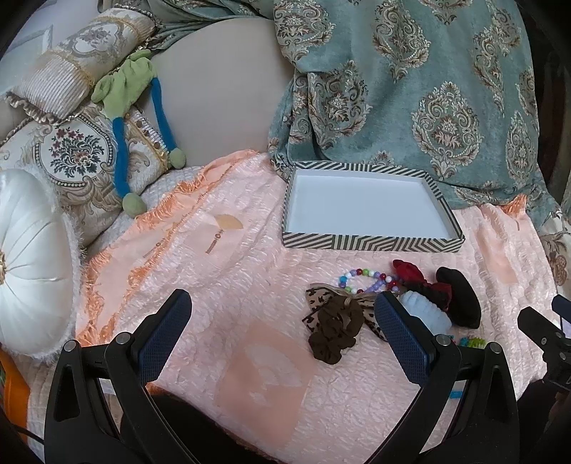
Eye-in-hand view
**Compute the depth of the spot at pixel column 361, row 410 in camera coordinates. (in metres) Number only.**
0.165

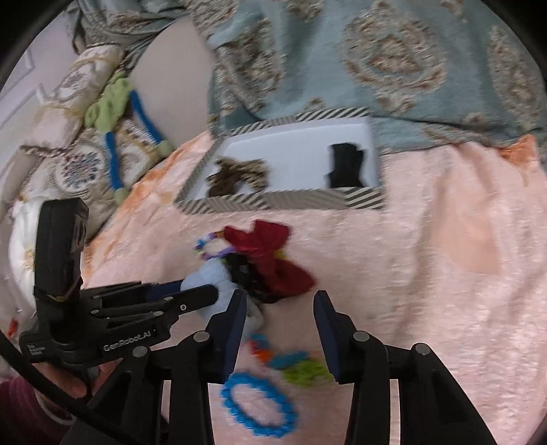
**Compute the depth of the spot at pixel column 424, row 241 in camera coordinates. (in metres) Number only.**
0.178

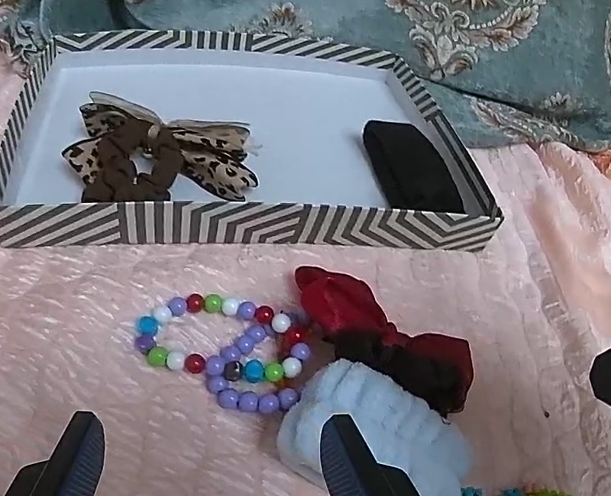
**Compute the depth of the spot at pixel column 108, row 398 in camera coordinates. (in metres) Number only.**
0.189

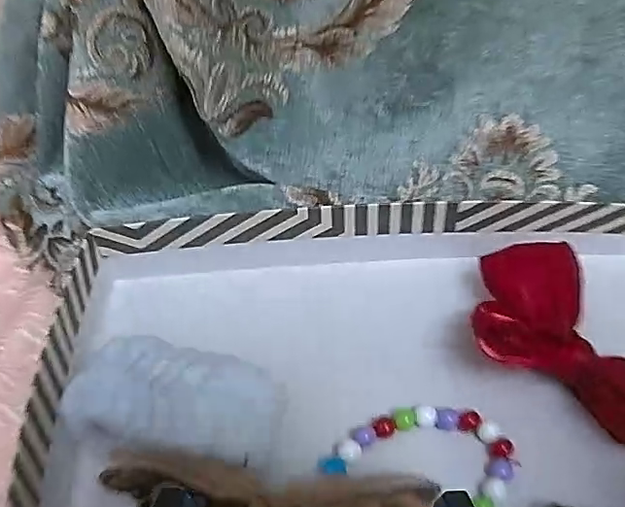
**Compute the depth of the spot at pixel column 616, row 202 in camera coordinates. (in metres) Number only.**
0.294

